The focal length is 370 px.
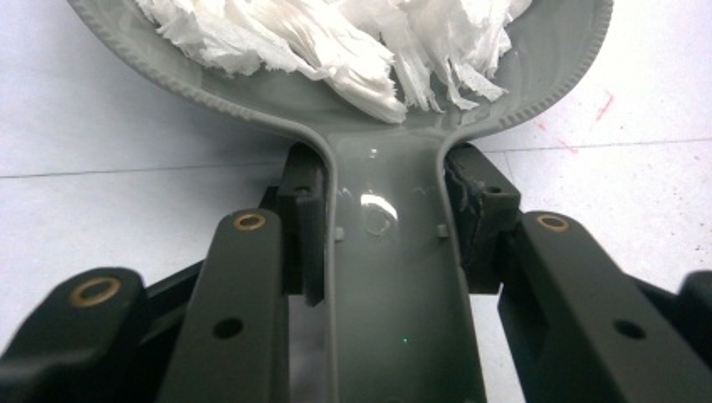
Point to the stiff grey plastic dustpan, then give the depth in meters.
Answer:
(395,277), 0.083 meters

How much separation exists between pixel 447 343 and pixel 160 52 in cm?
10.4

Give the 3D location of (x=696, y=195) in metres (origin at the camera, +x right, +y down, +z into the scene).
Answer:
(0.136, -0.002, 0.144)

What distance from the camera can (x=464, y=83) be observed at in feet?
0.387

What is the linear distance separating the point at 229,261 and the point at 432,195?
51mm

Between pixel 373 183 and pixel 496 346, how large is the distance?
62mm

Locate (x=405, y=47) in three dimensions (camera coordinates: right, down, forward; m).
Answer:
(0.016, -0.051, 0.120)

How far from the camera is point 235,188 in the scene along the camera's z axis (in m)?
0.112

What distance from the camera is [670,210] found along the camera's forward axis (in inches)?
5.49

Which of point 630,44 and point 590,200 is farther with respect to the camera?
point 630,44

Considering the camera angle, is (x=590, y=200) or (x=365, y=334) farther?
(x=590, y=200)

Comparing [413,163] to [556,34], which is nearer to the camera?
[413,163]

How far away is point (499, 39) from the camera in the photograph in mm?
122

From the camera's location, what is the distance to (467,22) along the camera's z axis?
0.115 metres

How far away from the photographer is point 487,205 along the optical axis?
7.8 cm

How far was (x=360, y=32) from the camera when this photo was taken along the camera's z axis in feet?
0.391

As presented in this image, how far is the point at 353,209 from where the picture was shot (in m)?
0.093
